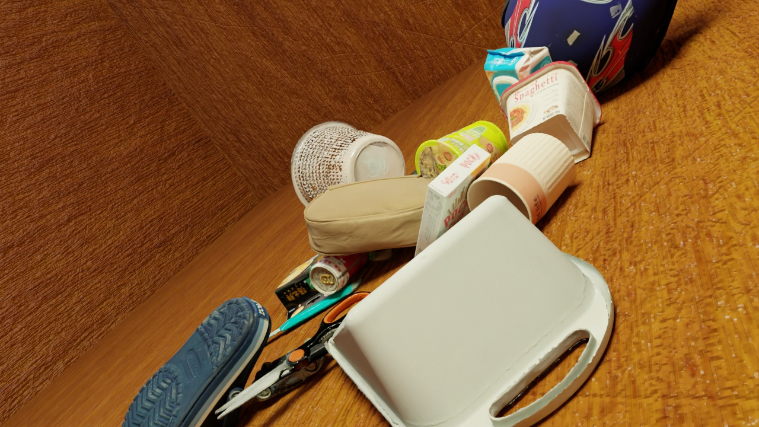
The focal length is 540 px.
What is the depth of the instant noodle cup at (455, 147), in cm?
86.9
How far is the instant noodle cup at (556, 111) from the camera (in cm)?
73.2
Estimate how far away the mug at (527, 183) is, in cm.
63.5
